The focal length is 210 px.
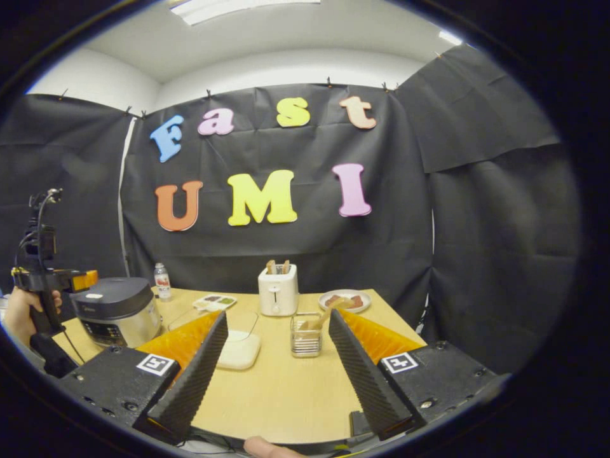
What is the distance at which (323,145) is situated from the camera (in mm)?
1043

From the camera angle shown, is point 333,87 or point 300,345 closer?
point 300,345

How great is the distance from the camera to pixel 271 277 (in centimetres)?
65.5

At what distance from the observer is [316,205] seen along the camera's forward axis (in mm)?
1000

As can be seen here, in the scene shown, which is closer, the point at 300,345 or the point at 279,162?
the point at 300,345

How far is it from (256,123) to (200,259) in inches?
37.83

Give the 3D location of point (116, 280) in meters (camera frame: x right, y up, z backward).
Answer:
(-0.568, -0.182, -0.403)

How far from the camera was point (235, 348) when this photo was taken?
40.5cm

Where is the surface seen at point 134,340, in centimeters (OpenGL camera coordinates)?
(-40.5, -31.6, -29.3)

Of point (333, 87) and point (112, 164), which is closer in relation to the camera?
point (112, 164)

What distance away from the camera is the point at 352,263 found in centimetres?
97.8

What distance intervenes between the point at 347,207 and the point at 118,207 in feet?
4.586

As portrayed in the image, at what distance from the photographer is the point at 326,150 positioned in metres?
1.036

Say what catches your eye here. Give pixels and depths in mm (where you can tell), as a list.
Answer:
- white rice container [239,350]: 402 mm
- wire chopstick holder [305,335]
- pale wooden table [279,394]
- wooden spoon [325,313]

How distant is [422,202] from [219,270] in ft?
3.821

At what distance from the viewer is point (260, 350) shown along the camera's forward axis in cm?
43.5

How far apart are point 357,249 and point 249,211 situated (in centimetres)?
58.4

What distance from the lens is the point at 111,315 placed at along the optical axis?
0.260 meters
